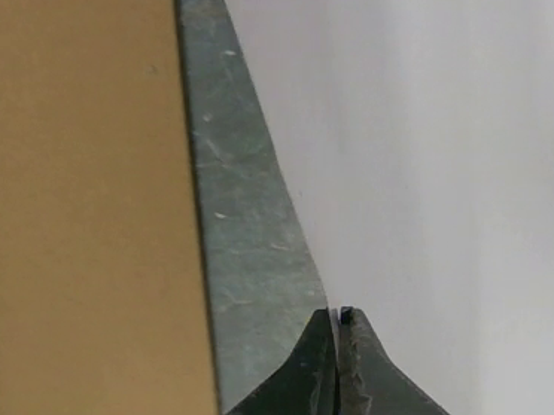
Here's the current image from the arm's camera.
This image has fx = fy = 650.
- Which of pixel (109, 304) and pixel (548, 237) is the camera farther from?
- pixel (109, 304)
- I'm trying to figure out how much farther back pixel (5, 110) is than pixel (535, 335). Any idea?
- approx. 5.9 cm
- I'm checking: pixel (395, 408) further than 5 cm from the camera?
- yes
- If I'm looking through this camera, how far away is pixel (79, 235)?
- approx. 30.4 cm
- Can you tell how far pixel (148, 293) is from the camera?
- approx. 29.6 cm
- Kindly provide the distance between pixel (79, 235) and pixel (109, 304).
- approx. 3.4 cm
